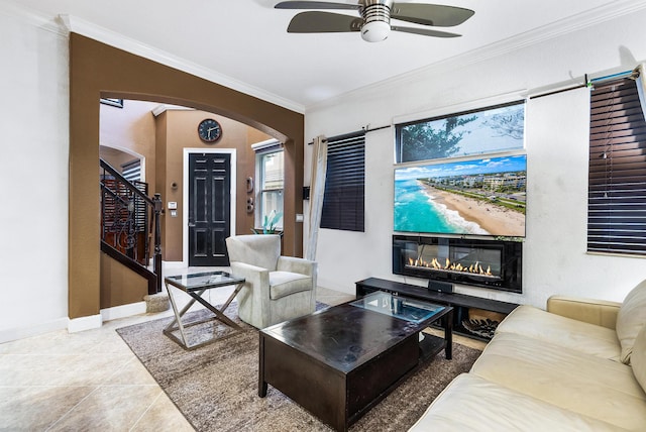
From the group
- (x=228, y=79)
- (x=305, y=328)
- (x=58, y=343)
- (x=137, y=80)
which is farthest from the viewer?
(x=228, y=79)

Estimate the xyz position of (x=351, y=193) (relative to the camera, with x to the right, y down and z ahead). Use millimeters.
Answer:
(403, -318, 4156)

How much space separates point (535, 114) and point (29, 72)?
458 cm

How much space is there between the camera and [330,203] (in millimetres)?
4445

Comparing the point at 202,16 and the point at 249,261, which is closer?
the point at 202,16

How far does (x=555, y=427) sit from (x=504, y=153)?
8.02 feet

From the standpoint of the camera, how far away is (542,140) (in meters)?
2.66

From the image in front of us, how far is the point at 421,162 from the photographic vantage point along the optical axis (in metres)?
3.43

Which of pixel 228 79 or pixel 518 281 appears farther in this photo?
pixel 228 79

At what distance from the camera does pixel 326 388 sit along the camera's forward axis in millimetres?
1468

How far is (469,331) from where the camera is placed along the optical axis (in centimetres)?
271

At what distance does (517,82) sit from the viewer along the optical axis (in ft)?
9.25

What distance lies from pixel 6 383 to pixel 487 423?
2.84 metres

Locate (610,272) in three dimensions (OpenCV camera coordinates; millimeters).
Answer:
(2271, 443, 2346)

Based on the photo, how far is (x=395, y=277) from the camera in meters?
3.62

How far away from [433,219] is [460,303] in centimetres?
94

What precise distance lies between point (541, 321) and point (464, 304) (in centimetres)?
78

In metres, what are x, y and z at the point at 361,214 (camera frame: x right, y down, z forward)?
(0.52, -0.02, 4.00)

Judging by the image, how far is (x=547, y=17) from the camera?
2.49 m

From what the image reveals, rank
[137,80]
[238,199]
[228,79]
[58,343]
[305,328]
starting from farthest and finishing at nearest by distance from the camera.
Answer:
[238,199], [228,79], [137,80], [58,343], [305,328]

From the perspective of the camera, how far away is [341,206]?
4277 millimetres

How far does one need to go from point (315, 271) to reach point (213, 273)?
1.08 m

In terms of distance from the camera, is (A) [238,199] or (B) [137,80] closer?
(B) [137,80]
